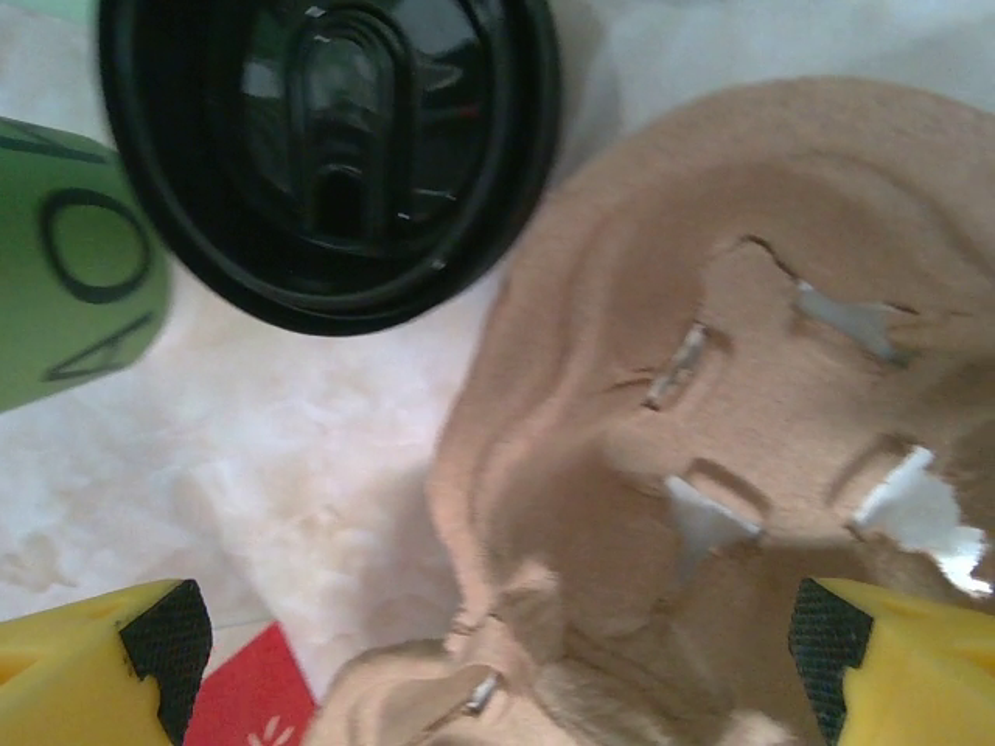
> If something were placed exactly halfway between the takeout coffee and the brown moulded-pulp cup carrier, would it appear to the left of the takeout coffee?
No.
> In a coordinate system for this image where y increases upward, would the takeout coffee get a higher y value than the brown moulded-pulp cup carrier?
Yes.
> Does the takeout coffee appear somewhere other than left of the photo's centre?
No.
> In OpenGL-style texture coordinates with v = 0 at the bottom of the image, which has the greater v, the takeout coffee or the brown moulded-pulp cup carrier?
The takeout coffee.
